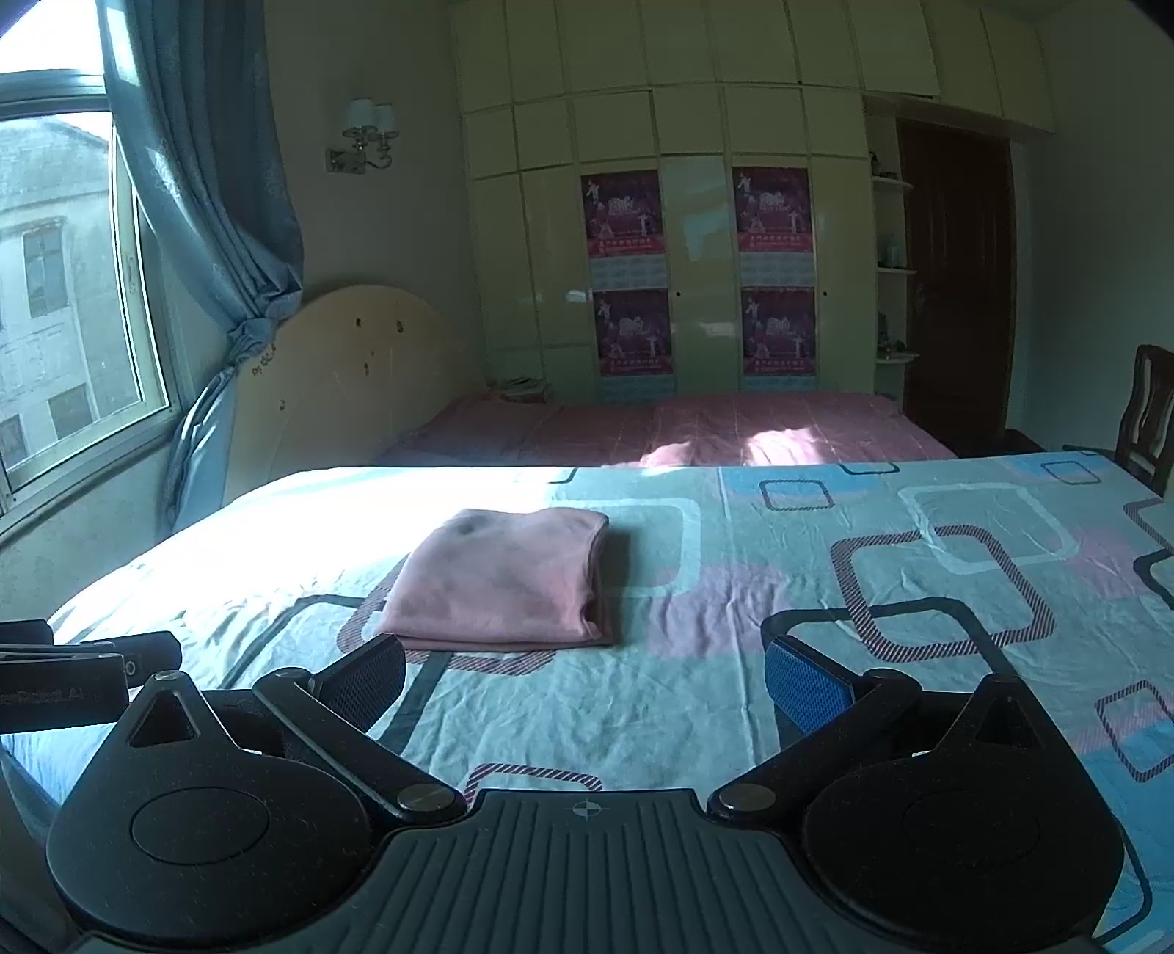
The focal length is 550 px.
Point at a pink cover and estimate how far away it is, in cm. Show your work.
Position in the image: (491, 581)
Edge pixels: (395, 582), (598, 578)
Size in the image = sqrt((598 - 395)^2 + (582 - 578)^2) = 203 px
True size ≈ 22.9 cm
Depth = focal length * true size / size in the image = 550 * 22.9 / 203 = 62.0 cm
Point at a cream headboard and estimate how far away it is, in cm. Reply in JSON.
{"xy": [365, 365], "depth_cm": 174.6}
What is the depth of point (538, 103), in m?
2.272
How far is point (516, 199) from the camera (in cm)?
254.2
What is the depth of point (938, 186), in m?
2.435
